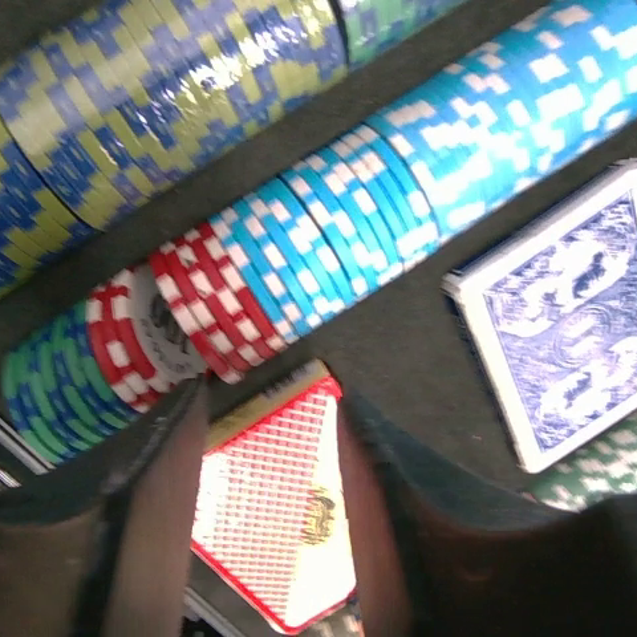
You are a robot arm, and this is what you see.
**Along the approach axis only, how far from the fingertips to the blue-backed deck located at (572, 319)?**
3.3 cm

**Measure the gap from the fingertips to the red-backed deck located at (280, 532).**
5.8 cm

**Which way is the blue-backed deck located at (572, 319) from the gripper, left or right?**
Right

